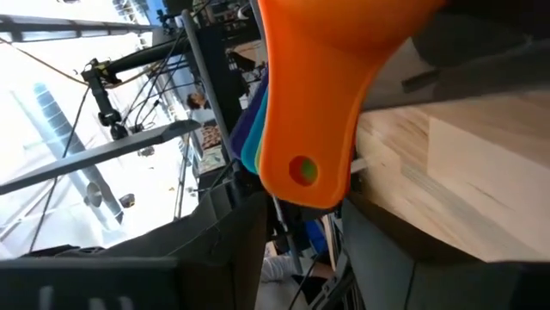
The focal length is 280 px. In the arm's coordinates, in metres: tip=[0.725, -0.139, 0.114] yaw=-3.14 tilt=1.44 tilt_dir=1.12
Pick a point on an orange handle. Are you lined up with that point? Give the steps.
Orange handle: pixel (300, 168)
Where the gripper would land if lowered vertically: (522, 141)
Offset right in the picture ≈ -0.013 m
Offset up in the picture ≈ 0.021 m, ignoring height (the point only appears below the landing spot because of the viewpoint)
Picture right, in the arm's axes = (cos(yaw), sin(yaw)) = (cos(-3.14), sin(-3.14)) = (-1.000, -0.002)
Picture up, in the arm's axes = (-sin(yaw), cos(yaw)) = (0.002, -1.000)
Move = offset right * picture right + offset up * picture up = -0.013 * (-1.000, -0.002) + 0.021 * (0.002, -1.000) = (0.013, -0.021) m
Target = tip + move = (0.725, -0.139) + (0.013, -0.021) = (0.738, -0.160) m
Distance to move = sqrt(0.013^2 + (-0.021)^2) = 0.025 m
Lined up (within 0.02 m)? 0.025 >= 0.02, so no
